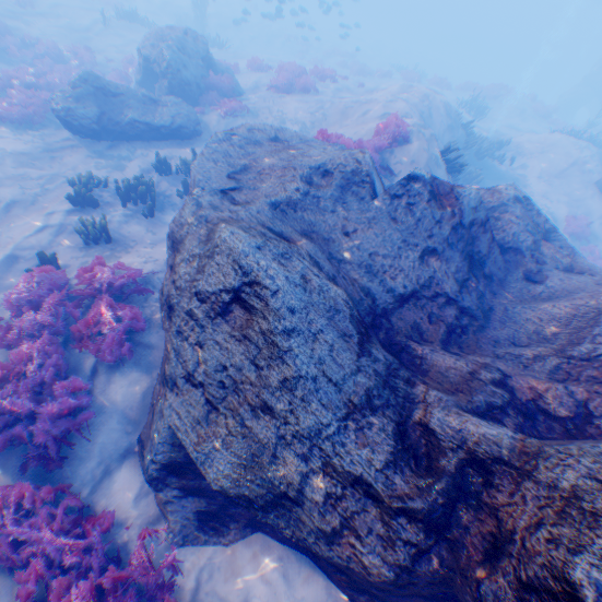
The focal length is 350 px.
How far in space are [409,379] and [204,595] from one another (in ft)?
13.5

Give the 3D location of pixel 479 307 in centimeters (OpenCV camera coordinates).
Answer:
(323, 14, 657)

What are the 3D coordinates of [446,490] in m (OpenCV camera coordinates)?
(1.60, 2.10, 3.85)

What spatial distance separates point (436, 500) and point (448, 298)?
11.5 feet

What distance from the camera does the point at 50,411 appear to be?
5.47 meters

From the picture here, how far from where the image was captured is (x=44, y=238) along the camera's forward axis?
9208 millimetres

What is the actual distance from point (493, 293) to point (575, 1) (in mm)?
96149

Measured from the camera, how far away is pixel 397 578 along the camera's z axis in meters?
3.62

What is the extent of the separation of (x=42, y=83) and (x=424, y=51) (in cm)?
6901

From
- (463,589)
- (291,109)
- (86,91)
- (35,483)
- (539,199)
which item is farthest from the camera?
(539,199)

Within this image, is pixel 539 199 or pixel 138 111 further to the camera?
pixel 539 199

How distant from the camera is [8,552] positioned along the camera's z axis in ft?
14.7

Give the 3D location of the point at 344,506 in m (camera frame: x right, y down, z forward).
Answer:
(0.49, 2.33, 3.86)

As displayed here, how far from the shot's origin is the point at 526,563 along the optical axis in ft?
9.42

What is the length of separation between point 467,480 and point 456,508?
325 millimetres

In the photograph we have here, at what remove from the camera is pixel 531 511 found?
10.2ft

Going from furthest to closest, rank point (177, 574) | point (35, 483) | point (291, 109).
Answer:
1. point (291, 109)
2. point (35, 483)
3. point (177, 574)

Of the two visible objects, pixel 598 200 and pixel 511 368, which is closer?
pixel 511 368

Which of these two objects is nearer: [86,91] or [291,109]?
[86,91]

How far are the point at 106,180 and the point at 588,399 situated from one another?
1279 centimetres

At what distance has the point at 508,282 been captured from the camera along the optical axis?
7.10 meters

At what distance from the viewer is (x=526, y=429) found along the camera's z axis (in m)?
4.42

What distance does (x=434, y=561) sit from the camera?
361 cm
